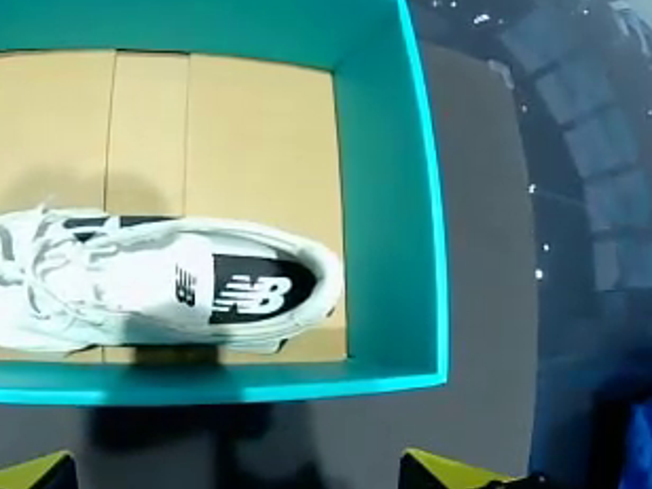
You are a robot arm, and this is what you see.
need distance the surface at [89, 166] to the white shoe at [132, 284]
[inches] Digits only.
5.8
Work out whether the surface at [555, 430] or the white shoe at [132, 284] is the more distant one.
surface at [555, 430]
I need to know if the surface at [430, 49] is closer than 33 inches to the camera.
yes
